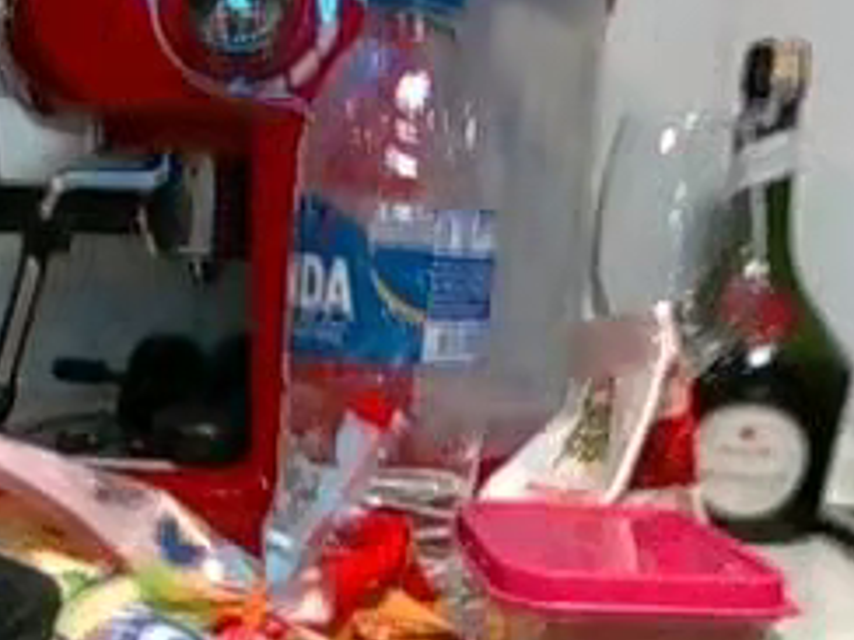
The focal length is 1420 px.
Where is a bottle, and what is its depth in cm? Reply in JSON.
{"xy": [771, 358], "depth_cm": 67.7}
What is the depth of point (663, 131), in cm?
67.9
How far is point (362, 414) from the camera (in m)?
0.412
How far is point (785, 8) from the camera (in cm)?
78.2
